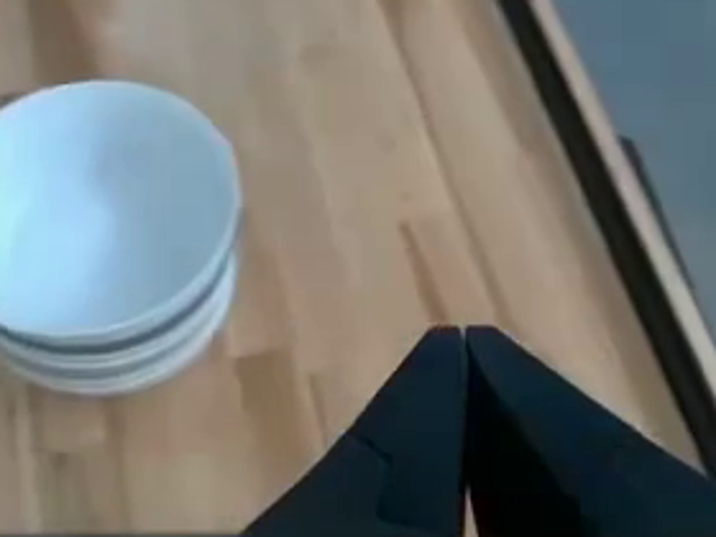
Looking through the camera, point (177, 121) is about 0.470 m away.
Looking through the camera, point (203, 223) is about 0.462 m away.
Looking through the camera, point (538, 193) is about 0.623 m away.
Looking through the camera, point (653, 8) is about 1.893 m away.
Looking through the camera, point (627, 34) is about 1.857 m away.
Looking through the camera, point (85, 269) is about 0.468 m away.
